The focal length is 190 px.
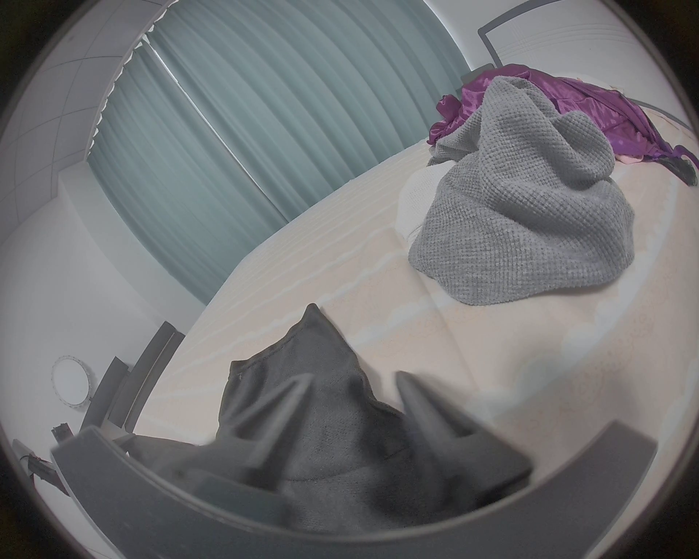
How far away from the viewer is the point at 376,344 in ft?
0.428

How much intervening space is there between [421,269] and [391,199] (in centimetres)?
23.4

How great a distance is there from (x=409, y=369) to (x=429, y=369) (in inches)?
0.47

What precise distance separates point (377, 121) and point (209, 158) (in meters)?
1.249

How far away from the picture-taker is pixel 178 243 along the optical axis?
5.009ft

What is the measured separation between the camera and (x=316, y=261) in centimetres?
32.0

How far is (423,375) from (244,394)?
0.127 m

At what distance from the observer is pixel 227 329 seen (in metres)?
0.357

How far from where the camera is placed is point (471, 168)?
0.113 m

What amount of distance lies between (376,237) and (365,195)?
0.259m

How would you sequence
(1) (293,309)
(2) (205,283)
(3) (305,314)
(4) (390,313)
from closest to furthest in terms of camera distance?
(4) (390,313), (3) (305,314), (1) (293,309), (2) (205,283)

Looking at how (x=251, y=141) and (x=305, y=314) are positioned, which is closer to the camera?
(x=305, y=314)

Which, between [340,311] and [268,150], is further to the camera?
[268,150]

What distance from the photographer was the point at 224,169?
1.140m

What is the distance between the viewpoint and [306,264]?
339 mm

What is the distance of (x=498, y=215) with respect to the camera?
0.297ft

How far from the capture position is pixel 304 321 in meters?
0.151

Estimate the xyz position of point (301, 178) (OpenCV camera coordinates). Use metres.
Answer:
(-0.325, -0.692, 1.193)

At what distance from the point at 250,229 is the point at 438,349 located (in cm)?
166.1

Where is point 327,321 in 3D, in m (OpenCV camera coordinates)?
(-0.017, 0.032, 0.141)

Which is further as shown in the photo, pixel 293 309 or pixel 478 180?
pixel 293 309

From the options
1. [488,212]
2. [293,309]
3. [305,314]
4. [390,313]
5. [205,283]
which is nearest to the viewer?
[488,212]

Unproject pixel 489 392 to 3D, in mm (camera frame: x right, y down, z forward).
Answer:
(67, 54, 69)
